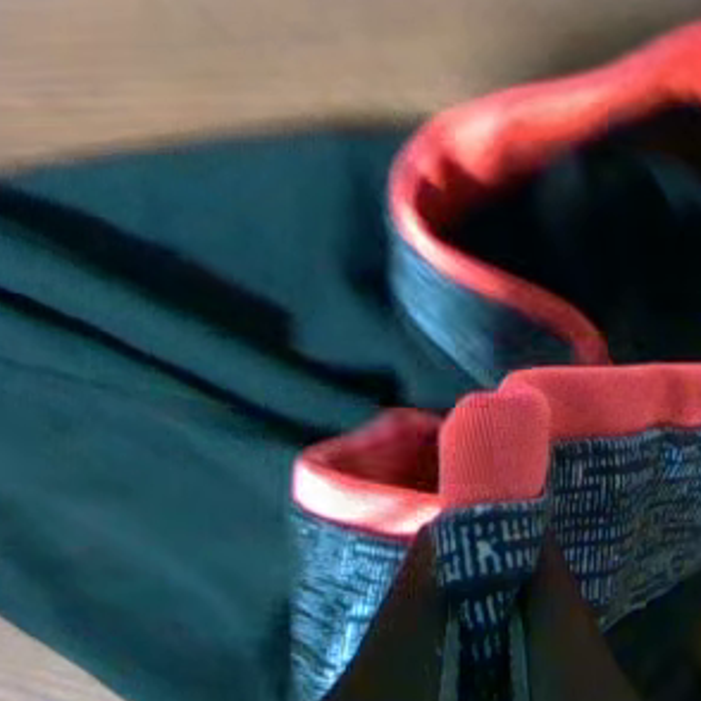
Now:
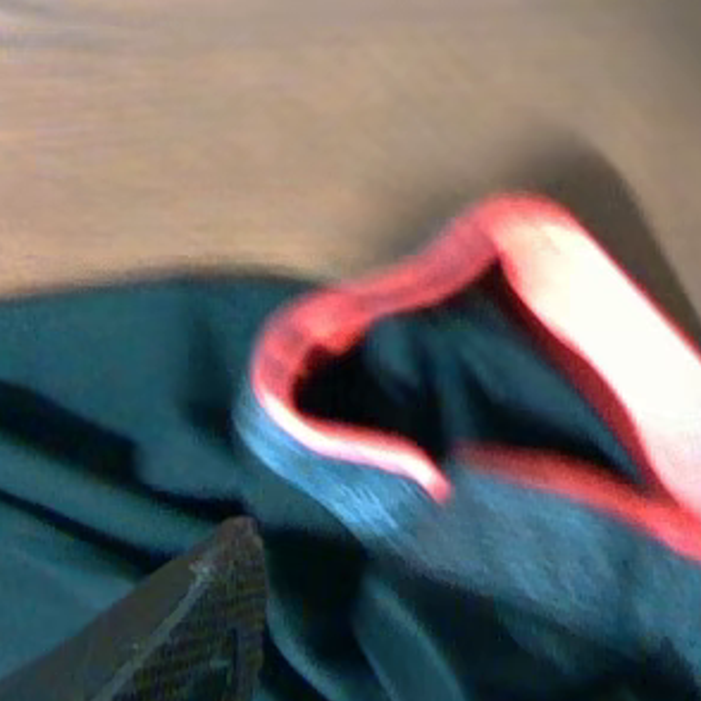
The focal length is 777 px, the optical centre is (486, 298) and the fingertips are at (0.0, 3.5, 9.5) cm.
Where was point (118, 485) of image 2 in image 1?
[270, 354]
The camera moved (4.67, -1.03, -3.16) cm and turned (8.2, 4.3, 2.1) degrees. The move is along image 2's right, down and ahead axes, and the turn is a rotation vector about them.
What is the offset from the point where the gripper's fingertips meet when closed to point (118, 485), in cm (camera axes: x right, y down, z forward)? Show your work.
Same point in image 1: (270, 354)
Lens distortion: small
With the camera's turn undone = (270, 354) rotated by (-8.2, -4.3, -2.1) degrees = (205, 480)
Disparity in x = 205 - 118 = 87 px
Pixels from centre = 205 - 486 = -281 px
Depth = (focal length * move right - pixels from centre * move ahead) / disparity = (777 * 4.67 - (-281) * (-3.16)) / 87 = (3628.59 - 887.96) / 87 = 2740.63 / 87 = 31.5 cm
Right of the camera: about -15.1 cm
Down from the camera: about 7.6 cm
Offset = (right, down, depth) - fingertips = (-15.1, 7.6, 31.5) - (0.0, 3.5, 9.5) = (-15.1, 4.1, 22.0) cm
Between the fingers? no
